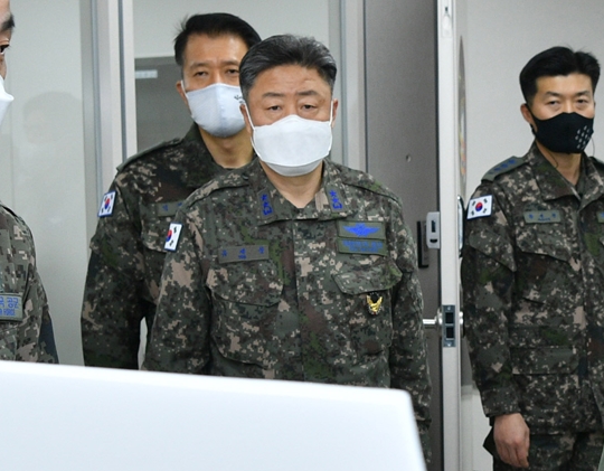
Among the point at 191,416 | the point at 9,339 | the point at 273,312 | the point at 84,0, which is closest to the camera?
the point at 191,416

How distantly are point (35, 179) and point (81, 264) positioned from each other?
0.28m

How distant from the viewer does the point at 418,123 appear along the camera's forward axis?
4.88m

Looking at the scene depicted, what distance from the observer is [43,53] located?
14.1ft

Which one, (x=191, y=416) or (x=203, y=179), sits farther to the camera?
(x=203, y=179)

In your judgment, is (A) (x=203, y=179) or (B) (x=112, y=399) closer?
(B) (x=112, y=399)

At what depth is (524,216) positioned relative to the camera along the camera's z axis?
3919 millimetres

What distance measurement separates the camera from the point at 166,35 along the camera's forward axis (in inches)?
178

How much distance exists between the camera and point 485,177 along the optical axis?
4057mm

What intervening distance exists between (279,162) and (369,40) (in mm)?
1449

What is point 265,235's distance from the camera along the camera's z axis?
3397 mm

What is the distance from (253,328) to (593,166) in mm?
1299

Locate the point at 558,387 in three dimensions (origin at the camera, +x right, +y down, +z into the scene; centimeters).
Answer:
(70, 42, 381)

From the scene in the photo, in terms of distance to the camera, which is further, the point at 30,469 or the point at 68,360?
the point at 68,360

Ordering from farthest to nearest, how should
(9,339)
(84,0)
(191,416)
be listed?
(84,0) > (9,339) > (191,416)

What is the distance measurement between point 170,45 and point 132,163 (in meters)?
0.79

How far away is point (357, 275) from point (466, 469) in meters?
1.01

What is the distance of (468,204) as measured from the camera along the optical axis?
4247mm

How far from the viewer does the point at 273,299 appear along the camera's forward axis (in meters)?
3.36

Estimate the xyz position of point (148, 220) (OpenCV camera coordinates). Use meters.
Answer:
(-0.40, -0.04, 3.76)

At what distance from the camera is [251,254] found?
3.36 meters

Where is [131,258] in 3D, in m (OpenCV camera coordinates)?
(-0.45, 0.06, 3.78)

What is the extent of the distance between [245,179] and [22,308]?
1.63 meters
